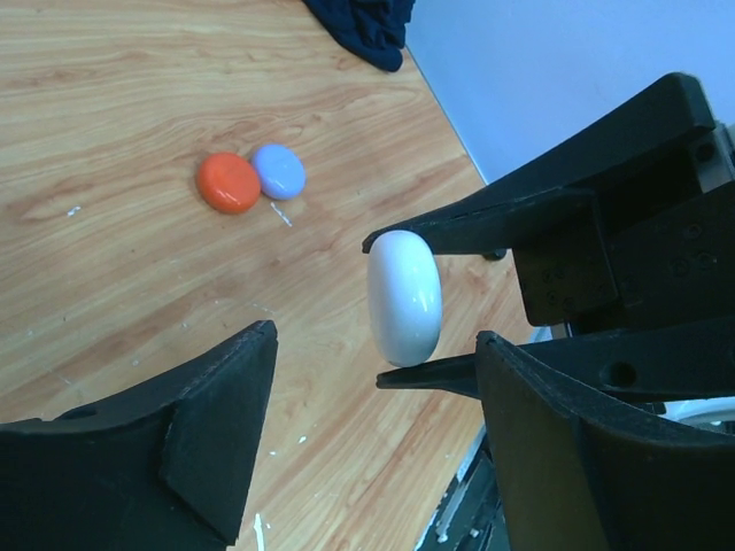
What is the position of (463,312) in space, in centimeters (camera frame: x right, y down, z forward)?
(10.4, 3.9, 52.7)

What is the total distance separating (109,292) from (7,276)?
51mm

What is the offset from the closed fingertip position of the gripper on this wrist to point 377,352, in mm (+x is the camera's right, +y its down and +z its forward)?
(3, 49, 263)

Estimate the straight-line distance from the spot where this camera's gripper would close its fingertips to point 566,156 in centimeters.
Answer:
9.2

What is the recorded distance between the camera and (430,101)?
64.7 centimetres

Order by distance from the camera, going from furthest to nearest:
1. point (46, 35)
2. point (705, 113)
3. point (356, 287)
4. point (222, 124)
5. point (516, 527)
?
point (356, 287)
point (222, 124)
point (46, 35)
point (705, 113)
point (516, 527)

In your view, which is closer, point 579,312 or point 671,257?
point 671,257

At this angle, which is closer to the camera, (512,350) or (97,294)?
(512,350)

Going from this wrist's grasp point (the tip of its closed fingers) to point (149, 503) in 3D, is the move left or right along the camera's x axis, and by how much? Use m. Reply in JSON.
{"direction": "left", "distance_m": 0.034}

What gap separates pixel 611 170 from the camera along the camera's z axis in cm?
14.9

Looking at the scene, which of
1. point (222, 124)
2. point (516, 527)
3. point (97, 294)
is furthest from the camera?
point (222, 124)

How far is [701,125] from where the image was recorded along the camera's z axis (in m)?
0.131

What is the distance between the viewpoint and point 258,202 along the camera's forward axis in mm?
378

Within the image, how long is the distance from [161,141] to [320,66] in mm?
235

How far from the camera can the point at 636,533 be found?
5.9cm

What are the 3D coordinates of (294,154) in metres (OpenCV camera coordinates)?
(-0.071, -0.110, 0.395)

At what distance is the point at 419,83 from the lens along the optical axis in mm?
643

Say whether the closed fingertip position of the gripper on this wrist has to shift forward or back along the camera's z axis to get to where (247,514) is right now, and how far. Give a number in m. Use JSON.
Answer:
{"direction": "forward", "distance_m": 0.139}

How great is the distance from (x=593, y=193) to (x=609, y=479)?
0.124 metres

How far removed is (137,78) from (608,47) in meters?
0.580

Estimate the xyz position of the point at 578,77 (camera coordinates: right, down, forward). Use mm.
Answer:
(288, -286, 629)

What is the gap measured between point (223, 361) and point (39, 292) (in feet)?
0.698

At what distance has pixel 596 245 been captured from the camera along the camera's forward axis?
171 mm

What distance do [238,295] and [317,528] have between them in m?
0.178

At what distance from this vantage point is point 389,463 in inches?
15.01

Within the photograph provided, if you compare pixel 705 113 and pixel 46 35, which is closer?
pixel 705 113

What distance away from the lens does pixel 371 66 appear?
570 millimetres
